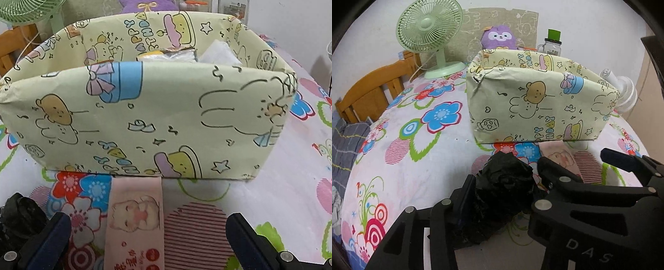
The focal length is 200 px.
Q: In three-dimensional space, how far apart are the box at column 150, row 120 and the pink tissue pack at column 136, row 238? No need to be exact.
A: Estimated: 8 centimeters.
Q: Depth estimate for the pink tissue pack at column 136, row 238, please. No need to be exact.
A: I'd estimate 11 centimeters.
Q: How far into the scene is the surface at column 281, row 43, counting from the camera? No need to be exact.
A: Somewhere near 55 centimeters.
Q: From this vantage point, how far off is the surface at column 268, row 12? No need to be exact.
A: Estimated at 48 centimeters.
Q: Can you estimate how far the surface at column 281, row 43 is from the surface at column 296, row 216? No need to be exact.
A: Best guess: 65 centimeters.
Q: Of the box at column 150, row 120 and the surface at column 166, row 22, which sits deeper in the scene?
A: The surface at column 166, row 22 sits farther back.
Q: Tell me the distance from the camera to the surface at column 91, row 108. No need to be exact.
A: 10 centimeters.
